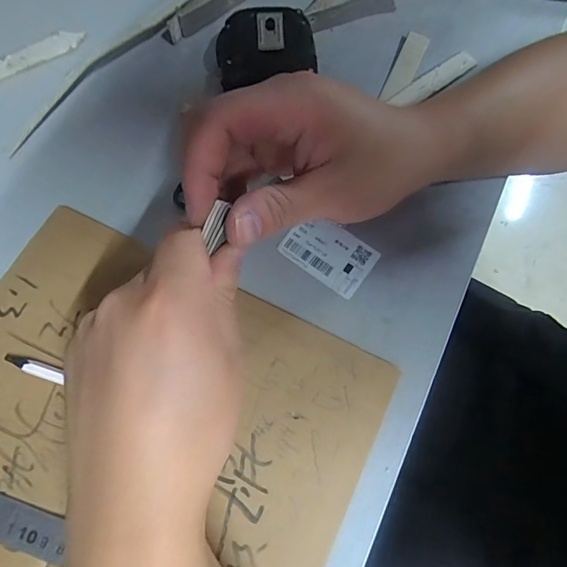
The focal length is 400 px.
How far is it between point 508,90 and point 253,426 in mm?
247

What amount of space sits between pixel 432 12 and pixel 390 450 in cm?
34.5

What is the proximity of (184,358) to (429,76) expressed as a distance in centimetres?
29.0

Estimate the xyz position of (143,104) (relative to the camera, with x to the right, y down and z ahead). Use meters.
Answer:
(-0.107, -0.137, 0.314)

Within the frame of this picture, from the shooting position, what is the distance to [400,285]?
0.27m

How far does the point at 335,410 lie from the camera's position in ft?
0.78

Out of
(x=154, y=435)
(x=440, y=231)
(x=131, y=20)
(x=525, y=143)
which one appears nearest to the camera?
(x=154, y=435)

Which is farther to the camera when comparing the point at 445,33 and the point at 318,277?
the point at 445,33

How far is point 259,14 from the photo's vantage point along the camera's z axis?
285mm

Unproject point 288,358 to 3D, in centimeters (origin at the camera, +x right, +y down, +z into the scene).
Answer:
(0.3, 4.6, 24.6)

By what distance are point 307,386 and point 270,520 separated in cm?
7.4

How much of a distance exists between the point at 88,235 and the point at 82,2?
0.22 metres

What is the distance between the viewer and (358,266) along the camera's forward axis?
27.0 centimetres

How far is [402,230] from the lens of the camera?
0.28 metres

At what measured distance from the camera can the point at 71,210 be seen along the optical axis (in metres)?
0.28

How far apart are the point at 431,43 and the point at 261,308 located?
9.98 inches

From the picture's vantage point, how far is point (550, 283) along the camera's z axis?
36.88 inches

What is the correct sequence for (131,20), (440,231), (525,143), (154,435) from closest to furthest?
(154,435) → (525,143) → (440,231) → (131,20)

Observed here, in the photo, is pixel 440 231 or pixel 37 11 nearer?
pixel 440 231

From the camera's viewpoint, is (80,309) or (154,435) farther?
(80,309)

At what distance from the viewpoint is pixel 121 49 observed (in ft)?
0.98

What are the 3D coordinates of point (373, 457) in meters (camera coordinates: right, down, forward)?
(0.052, 0.101, 0.233)

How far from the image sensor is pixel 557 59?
0.828 ft
